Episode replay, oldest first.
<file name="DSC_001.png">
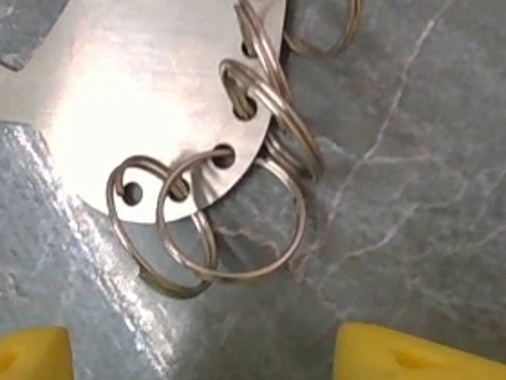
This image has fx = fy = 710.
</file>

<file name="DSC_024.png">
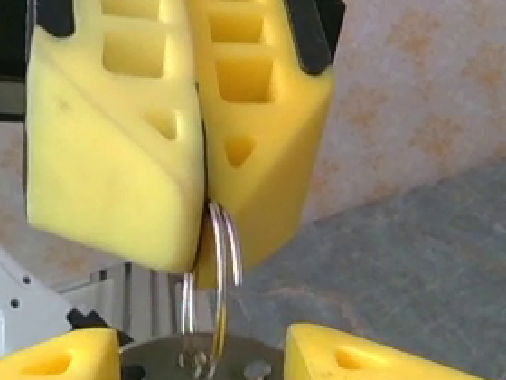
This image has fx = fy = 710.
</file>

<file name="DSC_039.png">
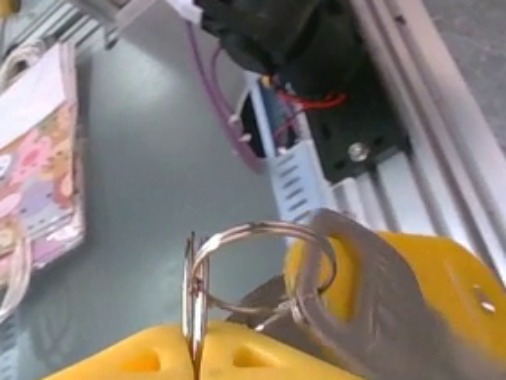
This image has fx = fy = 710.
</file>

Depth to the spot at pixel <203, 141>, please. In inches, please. 25.8
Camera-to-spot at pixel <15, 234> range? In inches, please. 29.3
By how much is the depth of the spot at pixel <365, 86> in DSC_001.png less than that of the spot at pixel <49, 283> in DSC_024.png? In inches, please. 27.2
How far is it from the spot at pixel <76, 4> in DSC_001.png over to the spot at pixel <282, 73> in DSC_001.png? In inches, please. 1.6
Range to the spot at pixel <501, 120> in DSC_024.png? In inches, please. 31.3
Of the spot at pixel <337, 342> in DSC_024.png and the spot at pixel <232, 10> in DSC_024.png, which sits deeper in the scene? spot at pixel <232, 10> in DSC_024.png
